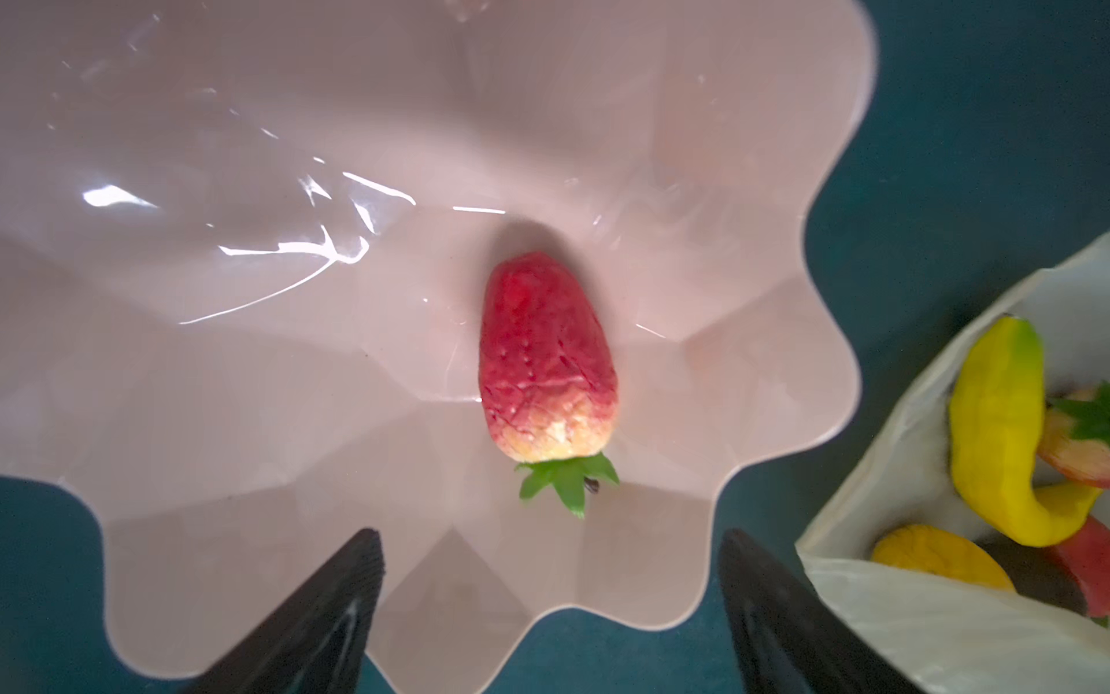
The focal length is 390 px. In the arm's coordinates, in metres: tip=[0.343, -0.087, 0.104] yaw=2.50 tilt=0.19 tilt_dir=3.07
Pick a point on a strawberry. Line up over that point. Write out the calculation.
Strawberry: at (547, 360)
Where the gripper would land: (530, 447)
Offset right in the picture ~ 0.006 m
Offset up in the picture ~ 0.028 m
Picture right, in the arm's axes = (cos(yaw), sin(yaw)) = (cos(2.50), sin(2.50)) = (-0.801, 0.598)
Picture up, in the arm's axes = (-sin(yaw), cos(yaw)) = (-0.598, -0.801)
Move = offset right * picture right + offset up * picture up = 0.006 * (-0.801, 0.598) + 0.028 * (-0.598, -0.801) = (-0.022, -0.019) m
New position = tip + move = (0.343, -0.087) + (-0.022, -0.019) = (0.321, -0.106) m
Distance to move = sqrt((-0.022)**2 + (-0.019)**2) = 0.029 m
Lined up before moving (within 0.02 m)? 0.029 >= 0.02, so no
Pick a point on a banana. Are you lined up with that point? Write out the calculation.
Banana: at (998, 432)
Where the gripper would land: (530, 447)
Offset right in the picture ~ 0.251 m
Offset up in the picture ~ -0.035 m, ignoring height (the point only appears above the landing spot because of the viewpoint)
Picture right, in the arm's axes = (cos(yaw), sin(yaw)) = (cos(2.50), sin(2.50)) = (-0.801, 0.598)
Picture up, in the arm's axes = (-sin(yaw), cos(yaw)) = (-0.598, -0.801)
Move = offset right * picture right + offset up * picture up = 0.251 * (-0.801, 0.598) + (-0.035) * (-0.598, -0.801) = (-0.180, 0.178) m
New position = tip + move = (0.343, -0.087) + (-0.180, 0.178) = (0.163, 0.091) m
Distance to move = sqrt((-0.180)**2 + 0.178**2) = 0.253 m
Lined up (within 0.02 m)? 0.253 >= 0.02, so no
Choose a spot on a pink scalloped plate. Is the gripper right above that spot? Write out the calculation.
Pink scalloped plate: at (240, 391)
Where the gripper would land: (530, 447)
Offset right in the picture ~ -0.101 m
Offset up in the picture ~ 0.016 m
Picture right, in the arm's axes = (cos(yaw), sin(yaw)) = (cos(2.50), sin(2.50)) = (-0.801, 0.598)
Picture up, in the arm's axes = (-sin(yaw), cos(yaw)) = (-0.598, -0.801)
Move = offset right * picture right + offset up * picture up = -0.101 * (-0.801, 0.598) + 0.016 * (-0.598, -0.801) = (0.071, -0.073) m
New position = tip + move = (0.343, -0.087) + (0.071, -0.073) = (0.414, -0.160) m
Distance to move = sqrt(0.071**2 + (-0.073)**2) = 0.102 m
Lined up (within 0.02 m)? 0.102 >= 0.02, so no
